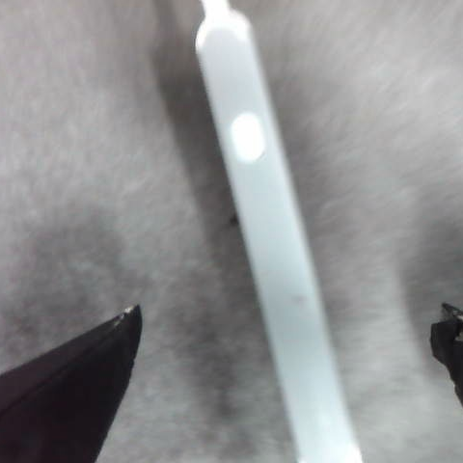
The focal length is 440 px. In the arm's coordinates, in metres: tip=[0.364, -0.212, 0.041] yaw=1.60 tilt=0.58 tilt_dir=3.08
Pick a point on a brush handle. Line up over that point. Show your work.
Brush handle: pixel (269, 251)
Where the gripper would land: (287, 322)
Gap right in the picture ≈ -0.006 m
Gap up in the picture ≈ 0.026 m
Picture right, in the arm's axes = (cos(yaw), sin(yaw)) = (cos(1.60), sin(1.60)) = (-0.029, 1.000)
Picture up, in the arm's axes = (-sin(yaw), cos(yaw)) = (-1.000, -0.029)
Move = gap right × picture right + gap up × picture up = -0.006 × (-0.029, 1.000) + 0.026 × (-1.000, -0.029) = (-0.026, -0.007) m
Goal = tip + move = (0.364, -0.212) + (-0.026, -0.007) = (0.338, -0.219) m
Length of the move = √((-0.026)² + (-0.007)²) = 0.027 m
Lined up before moving (within 0.02 m)? 0.027 ≥ 0.02, so no
